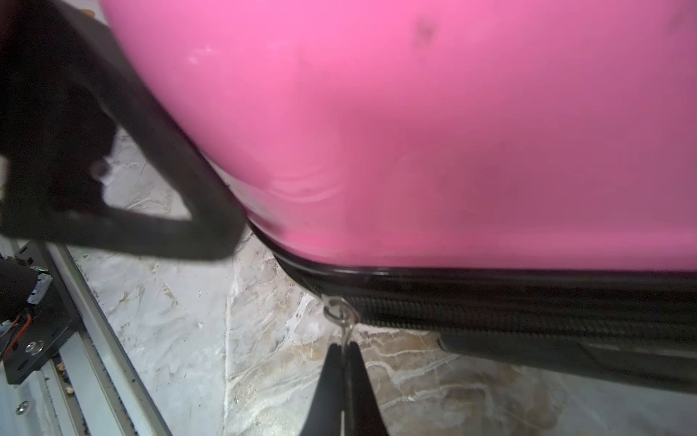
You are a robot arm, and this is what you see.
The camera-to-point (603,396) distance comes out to 14.9cm.
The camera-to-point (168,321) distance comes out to 24.7cm.
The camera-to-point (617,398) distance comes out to 14.7cm.
